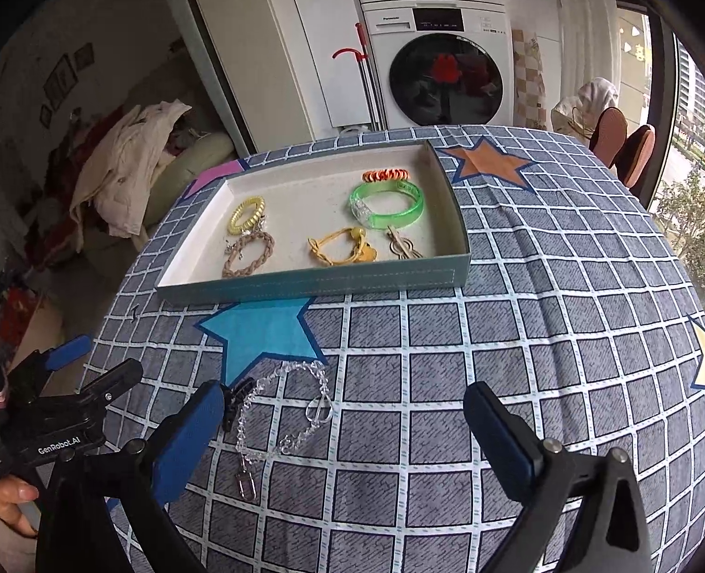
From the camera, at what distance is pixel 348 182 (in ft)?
1.11

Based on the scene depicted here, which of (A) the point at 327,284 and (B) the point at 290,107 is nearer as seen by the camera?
(A) the point at 327,284

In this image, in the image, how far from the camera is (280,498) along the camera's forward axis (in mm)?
137

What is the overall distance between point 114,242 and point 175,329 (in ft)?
3.76

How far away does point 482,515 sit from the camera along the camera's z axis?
0.355 ft

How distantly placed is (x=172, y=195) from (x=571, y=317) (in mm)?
1109

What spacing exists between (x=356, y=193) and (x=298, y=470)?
0.26 m

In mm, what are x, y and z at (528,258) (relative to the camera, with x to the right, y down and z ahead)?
(154, -26, 216)

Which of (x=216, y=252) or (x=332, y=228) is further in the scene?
(x=216, y=252)

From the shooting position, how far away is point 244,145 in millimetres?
1054

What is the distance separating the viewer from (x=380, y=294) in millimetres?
223

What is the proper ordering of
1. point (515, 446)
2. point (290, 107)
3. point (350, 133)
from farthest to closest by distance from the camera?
point (350, 133), point (290, 107), point (515, 446)

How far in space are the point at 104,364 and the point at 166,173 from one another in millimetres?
897

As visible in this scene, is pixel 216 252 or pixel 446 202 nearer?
pixel 446 202

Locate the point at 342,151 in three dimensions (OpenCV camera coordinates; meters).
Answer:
(-0.011, -0.176, 0.342)

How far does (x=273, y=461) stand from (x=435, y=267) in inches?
6.76

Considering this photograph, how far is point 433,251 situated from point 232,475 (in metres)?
0.24

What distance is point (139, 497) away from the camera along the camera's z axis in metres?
0.04

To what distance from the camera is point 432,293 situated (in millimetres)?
214

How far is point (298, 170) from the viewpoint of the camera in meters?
0.36

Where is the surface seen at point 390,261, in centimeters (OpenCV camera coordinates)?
(2.6, -1.7, 19.4)

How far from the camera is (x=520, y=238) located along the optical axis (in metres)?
0.23

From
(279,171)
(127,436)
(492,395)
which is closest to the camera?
(492,395)
